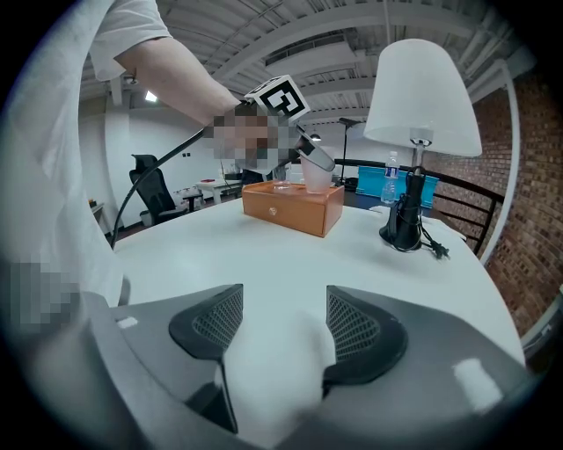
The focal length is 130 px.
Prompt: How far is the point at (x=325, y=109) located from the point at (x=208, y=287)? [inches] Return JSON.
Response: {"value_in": 216.0}

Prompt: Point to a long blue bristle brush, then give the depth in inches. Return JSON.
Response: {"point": null, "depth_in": null}

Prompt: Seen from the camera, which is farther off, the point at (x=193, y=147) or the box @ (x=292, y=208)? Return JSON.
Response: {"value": "point at (x=193, y=147)"}

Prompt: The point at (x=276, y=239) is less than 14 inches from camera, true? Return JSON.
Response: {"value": true}

